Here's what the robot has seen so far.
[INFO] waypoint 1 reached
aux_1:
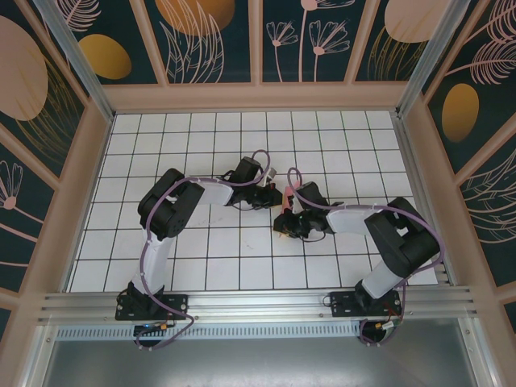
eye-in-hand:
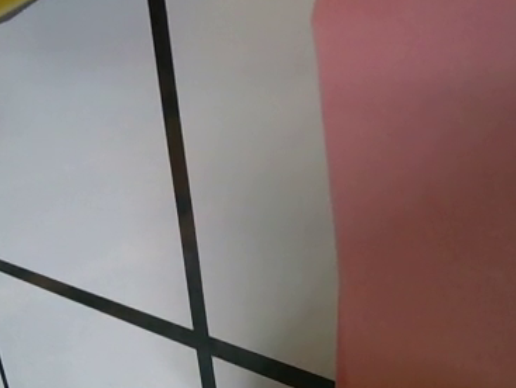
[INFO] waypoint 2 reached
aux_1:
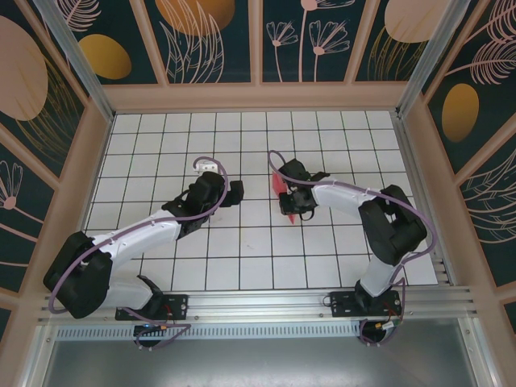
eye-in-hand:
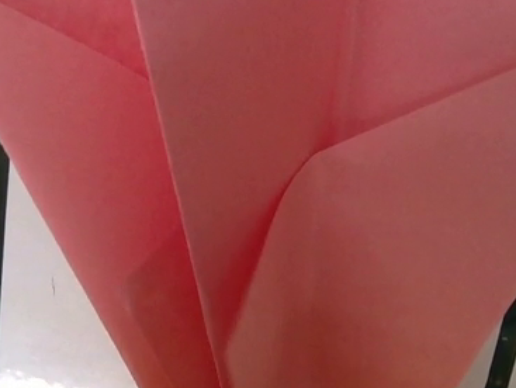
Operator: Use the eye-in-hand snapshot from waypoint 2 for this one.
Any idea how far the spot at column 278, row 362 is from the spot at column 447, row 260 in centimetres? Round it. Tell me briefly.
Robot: Looks like 3 centimetres.
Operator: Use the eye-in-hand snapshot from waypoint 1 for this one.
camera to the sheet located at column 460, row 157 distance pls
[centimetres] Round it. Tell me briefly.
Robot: 6 centimetres or so.
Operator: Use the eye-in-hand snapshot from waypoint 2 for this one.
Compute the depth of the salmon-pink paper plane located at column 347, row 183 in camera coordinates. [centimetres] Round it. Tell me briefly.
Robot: About 9 centimetres from the camera.
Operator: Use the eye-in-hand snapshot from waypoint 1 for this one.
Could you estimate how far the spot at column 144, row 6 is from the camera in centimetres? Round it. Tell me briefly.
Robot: I'd say 9 centimetres.
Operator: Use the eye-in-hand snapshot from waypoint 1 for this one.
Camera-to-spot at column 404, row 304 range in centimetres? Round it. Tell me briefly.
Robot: Roughly 7 centimetres from the viewpoint.
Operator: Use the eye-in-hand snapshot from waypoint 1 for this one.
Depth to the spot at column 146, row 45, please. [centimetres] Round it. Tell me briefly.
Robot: I'd estimate 9 centimetres.
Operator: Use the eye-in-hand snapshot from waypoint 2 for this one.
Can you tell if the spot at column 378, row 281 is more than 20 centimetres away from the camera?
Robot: Nope.
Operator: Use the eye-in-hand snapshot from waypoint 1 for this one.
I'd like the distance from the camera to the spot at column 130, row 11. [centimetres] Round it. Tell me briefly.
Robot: 9 centimetres, roughly.
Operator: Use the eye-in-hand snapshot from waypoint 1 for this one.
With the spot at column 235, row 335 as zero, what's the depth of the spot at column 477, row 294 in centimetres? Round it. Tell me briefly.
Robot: Roughly -3 centimetres.
